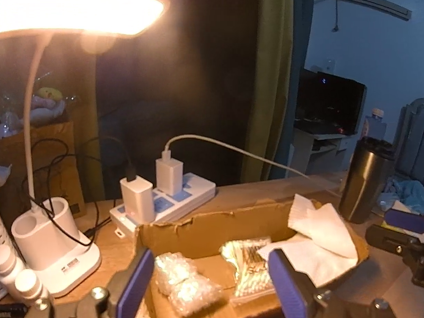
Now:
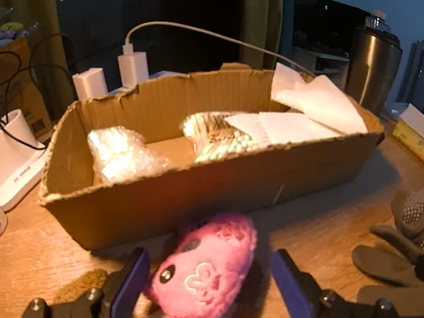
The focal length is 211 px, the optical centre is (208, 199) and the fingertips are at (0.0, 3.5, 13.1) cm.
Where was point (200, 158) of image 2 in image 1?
[241, 286]
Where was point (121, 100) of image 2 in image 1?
[177, 228]
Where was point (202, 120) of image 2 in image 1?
[238, 248]
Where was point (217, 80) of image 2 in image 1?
[251, 214]
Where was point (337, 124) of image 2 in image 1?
[336, 249]
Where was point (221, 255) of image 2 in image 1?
out of view
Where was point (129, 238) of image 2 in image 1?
out of view
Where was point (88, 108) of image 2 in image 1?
[148, 231]
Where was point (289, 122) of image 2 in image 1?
[302, 251]
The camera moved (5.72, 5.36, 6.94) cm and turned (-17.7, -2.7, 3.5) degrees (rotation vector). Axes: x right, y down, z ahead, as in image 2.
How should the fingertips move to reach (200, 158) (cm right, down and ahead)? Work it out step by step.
In image 1: (241, 286)
Lens distortion: too large to triangulate
Depth ~ 16.4 cm
Right of the camera = (x - centre x) * depth / focal length = (200 - 208) * 16.4 / 211 = -0.6 cm
Down from the camera = (y - centre y) * depth / focal length = (158 - 199) * 16.4 / 211 = -3.2 cm
From the fingertips = (right, down, depth) - fingertips = (-0.6, -3.2, 16.4) - (0.0, 3.5, 13.1) = (-0.6, -6.7, 3.3) cm
Would the fingertips close on that exact spot? no
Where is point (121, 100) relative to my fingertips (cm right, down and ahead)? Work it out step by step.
In image 1: (177, 228)
Lens distortion: too large to triangulate
Depth ~ 17.0 cm
Right of the camera ~ -8.2 cm
Down from the camera ~ -9.2 cm
From the fingertips = (right, down, depth) - fingertips = (-8.2, -9.2, 17.0) - (0.0, 3.5, 13.1) = (-8.2, -12.7, 3.9) cm
Would the fingertips close on that exact spot? no
